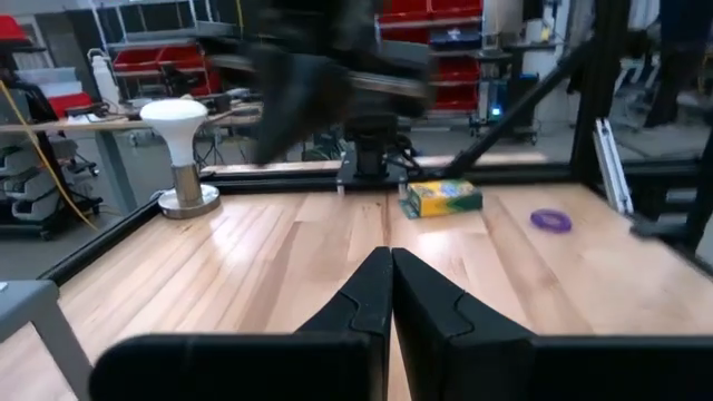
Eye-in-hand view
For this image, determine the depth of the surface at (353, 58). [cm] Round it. 23 cm.
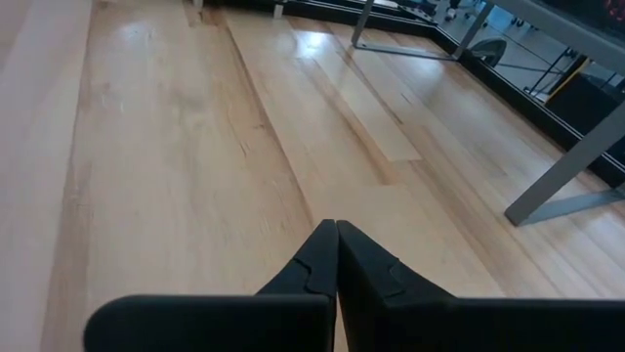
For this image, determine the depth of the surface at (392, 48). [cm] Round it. 48 cm.
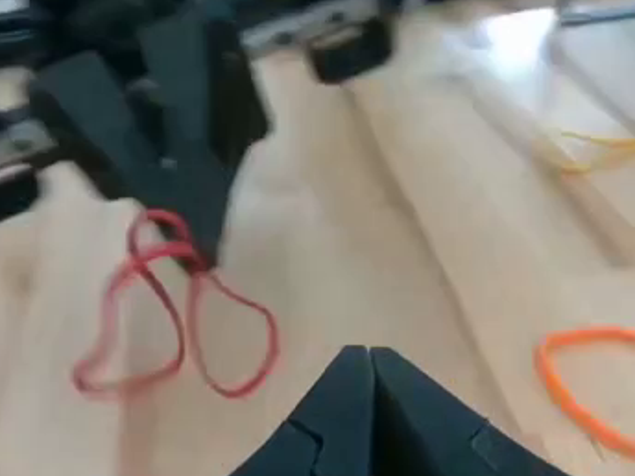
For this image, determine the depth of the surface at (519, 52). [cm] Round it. 43 cm.
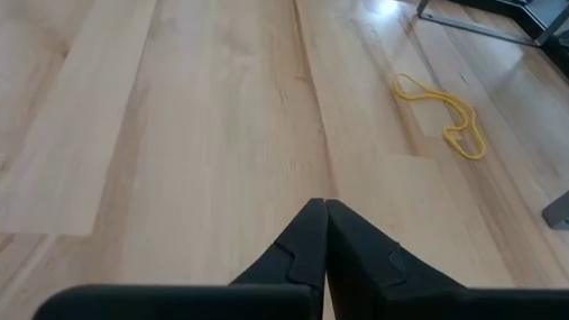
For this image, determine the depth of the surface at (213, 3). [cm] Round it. 35 cm.
